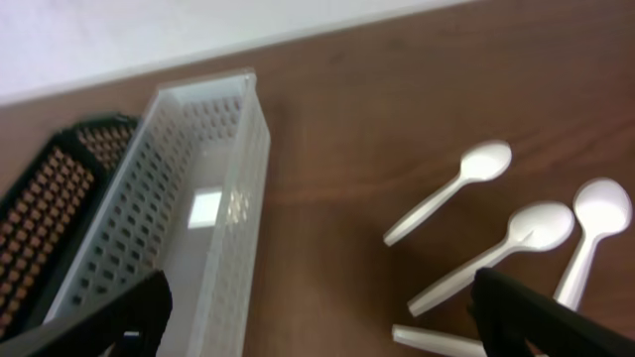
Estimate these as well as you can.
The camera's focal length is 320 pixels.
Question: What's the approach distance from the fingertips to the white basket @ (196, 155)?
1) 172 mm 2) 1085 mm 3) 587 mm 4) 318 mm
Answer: 4

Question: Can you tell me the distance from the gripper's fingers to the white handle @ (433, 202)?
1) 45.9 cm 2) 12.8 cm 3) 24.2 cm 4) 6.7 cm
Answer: 3

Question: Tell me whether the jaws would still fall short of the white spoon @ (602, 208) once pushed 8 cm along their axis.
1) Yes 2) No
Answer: 1

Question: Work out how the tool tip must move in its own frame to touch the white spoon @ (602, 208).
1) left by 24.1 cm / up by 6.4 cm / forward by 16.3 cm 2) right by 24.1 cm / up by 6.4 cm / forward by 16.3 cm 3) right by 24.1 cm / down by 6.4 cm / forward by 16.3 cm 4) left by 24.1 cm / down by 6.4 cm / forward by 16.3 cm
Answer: 3

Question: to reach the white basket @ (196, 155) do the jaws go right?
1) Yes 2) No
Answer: 2

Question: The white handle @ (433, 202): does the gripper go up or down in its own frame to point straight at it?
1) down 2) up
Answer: 1

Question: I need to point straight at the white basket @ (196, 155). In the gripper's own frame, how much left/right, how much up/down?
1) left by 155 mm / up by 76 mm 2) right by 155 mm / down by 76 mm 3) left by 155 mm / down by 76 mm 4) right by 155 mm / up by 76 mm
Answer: 3

